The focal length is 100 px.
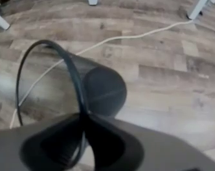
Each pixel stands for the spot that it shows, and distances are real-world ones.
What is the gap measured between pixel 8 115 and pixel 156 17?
1148 millimetres

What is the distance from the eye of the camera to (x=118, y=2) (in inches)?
22.26

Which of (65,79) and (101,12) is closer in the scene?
(65,79)

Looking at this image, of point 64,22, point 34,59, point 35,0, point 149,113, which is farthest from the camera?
point 35,0

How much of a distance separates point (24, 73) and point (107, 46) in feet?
1.738

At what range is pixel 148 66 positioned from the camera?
46.8 centimetres

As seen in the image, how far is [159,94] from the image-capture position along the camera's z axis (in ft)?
1.449

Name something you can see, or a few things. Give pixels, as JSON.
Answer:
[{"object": "wastebasket", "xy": [98, 88]}]

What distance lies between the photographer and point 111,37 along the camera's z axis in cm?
50.2

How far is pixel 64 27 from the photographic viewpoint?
52.2cm

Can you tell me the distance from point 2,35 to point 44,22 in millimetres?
583

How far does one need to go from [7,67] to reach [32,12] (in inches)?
24.31

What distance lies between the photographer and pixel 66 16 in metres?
0.545

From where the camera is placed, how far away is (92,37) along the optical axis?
503 millimetres

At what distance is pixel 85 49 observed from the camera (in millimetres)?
487

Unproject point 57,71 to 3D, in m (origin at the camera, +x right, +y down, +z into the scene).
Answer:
(-0.263, -0.070, 0.461)

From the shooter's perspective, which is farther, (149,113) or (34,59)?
(34,59)

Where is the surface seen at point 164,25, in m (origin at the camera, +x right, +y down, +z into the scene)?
(0.377, -0.355, 0.521)
